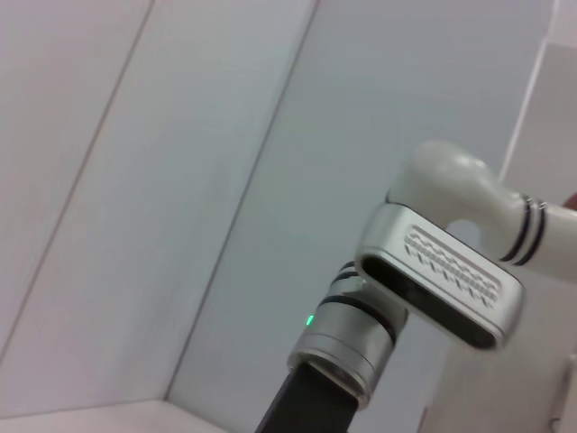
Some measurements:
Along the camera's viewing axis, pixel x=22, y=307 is 57.8 centimetres out.
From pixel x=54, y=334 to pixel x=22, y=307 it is 7.2 centimetres.
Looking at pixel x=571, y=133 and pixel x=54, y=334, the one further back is pixel x=571, y=133.
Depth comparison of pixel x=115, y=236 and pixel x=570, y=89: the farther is pixel x=570, y=89.
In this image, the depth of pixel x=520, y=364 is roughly 181.3 centimetres.
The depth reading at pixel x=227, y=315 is 93.2 centimetres.
